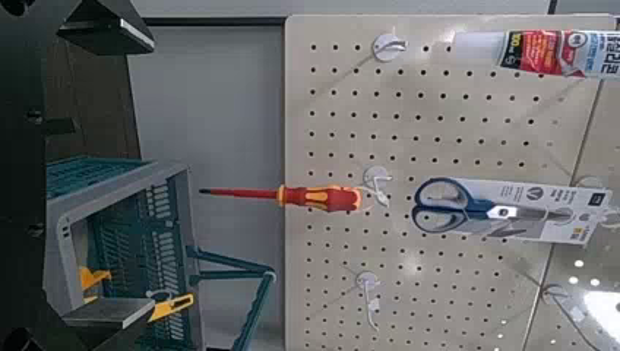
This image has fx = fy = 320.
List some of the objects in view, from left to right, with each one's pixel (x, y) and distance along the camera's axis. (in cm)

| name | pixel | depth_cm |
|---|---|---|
| red screwdriver | [329, 198] | 38.0 |
| white pegboard | [361, 92] | 42.8 |
| white plastic hook | [366, 281] | 50.5 |
| white plastic hook | [375, 179] | 43.8 |
| white plastic hook | [386, 47] | 40.6 |
| blue scissors | [430, 215] | 46.5 |
| white pegboard | [590, 274] | 46.3 |

